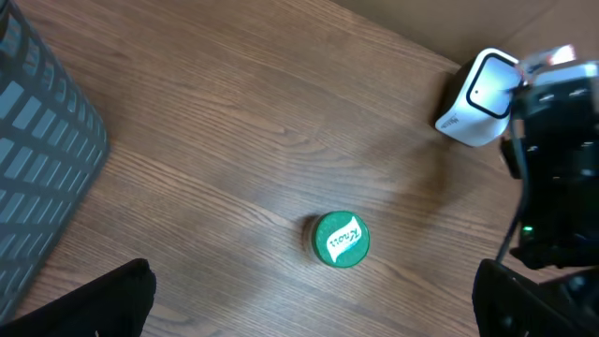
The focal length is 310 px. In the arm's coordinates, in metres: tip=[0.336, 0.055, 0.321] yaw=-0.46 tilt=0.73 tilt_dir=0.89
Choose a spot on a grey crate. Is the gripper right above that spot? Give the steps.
Grey crate: at (38, 160)
Spot straight below the gripper: (251, 254)
Offset right in the image ≈ -0.189 m
Offset up in the image ≈ 0.078 m
Image right, in the arm's axes = (cos(yaw), sin(yaw)) = (cos(-0.46), sin(-0.46)) = (0.896, -0.444)
Image up, in the arm's axes = (-sin(yaw), cos(yaw)) = (0.444, 0.896)
Move = offset right · image right + offset up · image up = -0.189 · (0.896, -0.444) + 0.078 · (0.444, 0.896) = (-0.135, 0.154) m
Target = tip + move = (0.336, 0.055) + (-0.135, 0.154) = (0.201, 0.209) m
Length of the move = √((-0.135)² + 0.154²) = 0.205 m
Lined up (within 0.02 m)? 0.205 ≥ 0.02, so no
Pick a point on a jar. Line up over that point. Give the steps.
Jar: at (339, 240)
Spot straight below the gripper: (251, 254)
Offset right in the image ≈ 0.094 m
Offset up in the image ≈ 0.018 m
Image right, in the arm's axes = (cos(yaw), sin(yaw)) = (cos(-0.46), sin(-0.46)) = (0.896, -0.444)
Image up, in the arm's axes = (-sin(yaw), cos(yaw)) = (0.444, 0.896)
Move = offset right · image right + offset up · image up = 0.094 · (0.896, -0.444) + 0.018 · (0.444, 0.896) = (0.092, -0.026) m
Target = tip + move = (0.336, 0.055) + (0.092, -0.026) = (0.428, 0.029) m
Length of the move = √(0.092² + (-0.026)²) = 0.096 m
Lined up before moving (within 0.02 m)? 0.096 ≥ 0.02, so no
